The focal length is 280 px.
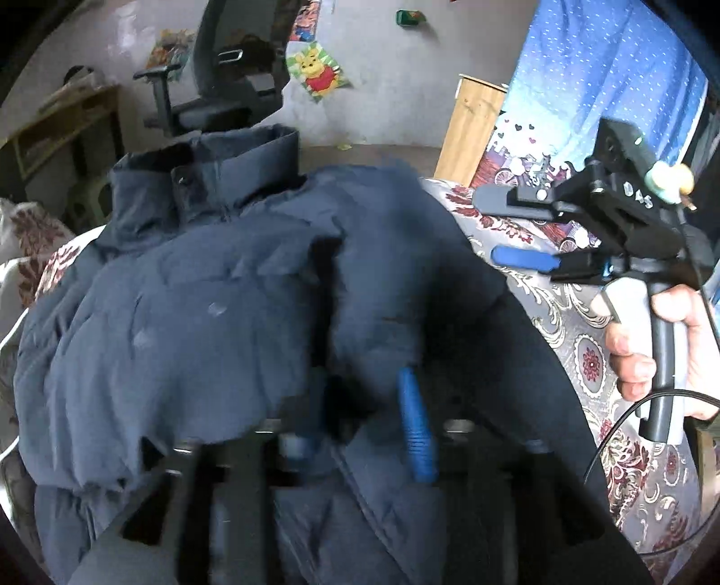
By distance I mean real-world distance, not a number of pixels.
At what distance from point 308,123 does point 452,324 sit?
178.6 centimetres

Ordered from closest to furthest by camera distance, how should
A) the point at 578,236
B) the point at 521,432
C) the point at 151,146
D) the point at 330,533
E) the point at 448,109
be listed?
1. the point at 330,533
2. the point at 521,432
3. the point at 578,236
4. the point at 151,146
5. the point at 448,109

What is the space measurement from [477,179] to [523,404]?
0.956 meters

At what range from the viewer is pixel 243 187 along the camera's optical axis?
0.922 feet

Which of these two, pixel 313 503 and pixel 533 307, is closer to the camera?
pixel 313 503

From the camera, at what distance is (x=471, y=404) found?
0.197 metres

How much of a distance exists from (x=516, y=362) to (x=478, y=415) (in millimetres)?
69

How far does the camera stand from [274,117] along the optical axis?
1375 millimetres

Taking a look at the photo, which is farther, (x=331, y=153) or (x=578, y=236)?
(x=331, y=153)

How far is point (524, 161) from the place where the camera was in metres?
0.769

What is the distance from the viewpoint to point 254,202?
29.4cm

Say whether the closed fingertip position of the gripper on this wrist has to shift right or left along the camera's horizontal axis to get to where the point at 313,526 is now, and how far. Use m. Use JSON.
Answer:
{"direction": "left", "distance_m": 0.028}

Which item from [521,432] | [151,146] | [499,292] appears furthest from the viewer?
[151,146]

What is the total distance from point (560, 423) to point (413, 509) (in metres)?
0.168

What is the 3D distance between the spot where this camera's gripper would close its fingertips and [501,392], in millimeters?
151

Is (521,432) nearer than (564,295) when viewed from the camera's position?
Yes

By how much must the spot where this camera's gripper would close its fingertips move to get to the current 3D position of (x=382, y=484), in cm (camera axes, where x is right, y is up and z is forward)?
(1.3, -7.9, 1.5)

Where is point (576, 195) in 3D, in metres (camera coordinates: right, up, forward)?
(0.100, 0.050, 0.092)

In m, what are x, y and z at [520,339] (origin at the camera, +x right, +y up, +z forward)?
(0.153, -0.035, 0.233)

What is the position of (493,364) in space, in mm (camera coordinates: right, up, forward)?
(117, -55, 222)

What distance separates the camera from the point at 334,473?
0.147 metres

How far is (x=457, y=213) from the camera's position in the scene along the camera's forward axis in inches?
14.48

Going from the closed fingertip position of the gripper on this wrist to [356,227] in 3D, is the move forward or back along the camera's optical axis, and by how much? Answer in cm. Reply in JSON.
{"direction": "forward", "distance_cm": 10.5}

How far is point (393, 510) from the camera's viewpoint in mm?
136

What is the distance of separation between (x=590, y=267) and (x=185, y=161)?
0.431m

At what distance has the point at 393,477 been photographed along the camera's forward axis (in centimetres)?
14.8

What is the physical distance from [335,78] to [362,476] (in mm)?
1923
